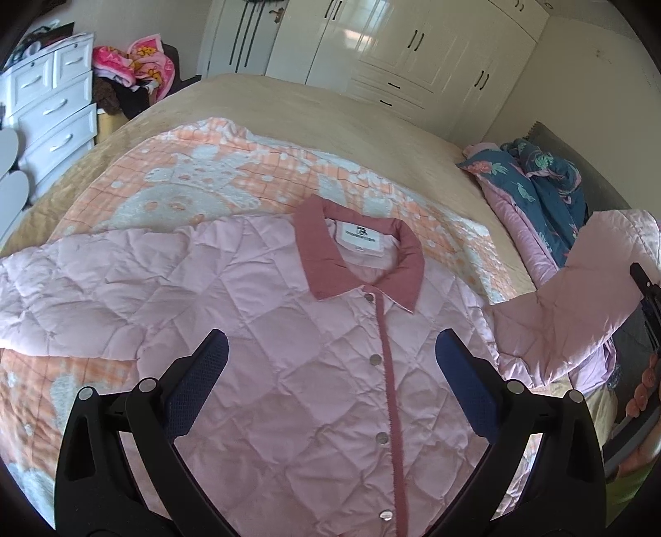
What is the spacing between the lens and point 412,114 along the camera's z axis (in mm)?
2186

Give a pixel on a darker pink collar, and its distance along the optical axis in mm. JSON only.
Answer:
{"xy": [322, 256], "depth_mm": 364}

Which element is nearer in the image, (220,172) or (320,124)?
(220,172)

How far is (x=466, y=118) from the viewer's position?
6.978 ft

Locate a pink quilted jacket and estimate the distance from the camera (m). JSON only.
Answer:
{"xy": [298, 330], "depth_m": 0.292}

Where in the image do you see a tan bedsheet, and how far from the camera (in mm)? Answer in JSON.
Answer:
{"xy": [330, 108], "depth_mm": 1027}

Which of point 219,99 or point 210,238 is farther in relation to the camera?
point 219,99

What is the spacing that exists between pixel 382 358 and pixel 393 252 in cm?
20.2

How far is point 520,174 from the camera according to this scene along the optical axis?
94.9cm

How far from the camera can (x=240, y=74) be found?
109.2 cm

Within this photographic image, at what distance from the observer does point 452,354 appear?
0.300 feet

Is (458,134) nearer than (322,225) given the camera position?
No

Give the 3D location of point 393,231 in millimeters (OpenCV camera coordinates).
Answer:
(120, -60, 472)

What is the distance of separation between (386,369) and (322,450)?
0.437 feet

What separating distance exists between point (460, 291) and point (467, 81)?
2.603 meters

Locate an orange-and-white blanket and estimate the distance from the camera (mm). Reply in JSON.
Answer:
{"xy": [198, 177], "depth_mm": 424}

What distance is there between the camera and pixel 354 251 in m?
0.416

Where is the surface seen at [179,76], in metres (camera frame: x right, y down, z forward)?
(-1.243, -1.535, 1.382)

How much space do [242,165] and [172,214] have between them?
0.672 feet

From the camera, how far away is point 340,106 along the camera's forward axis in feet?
3.614

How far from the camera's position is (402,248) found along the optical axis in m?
0.440

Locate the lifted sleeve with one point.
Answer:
[578,289]
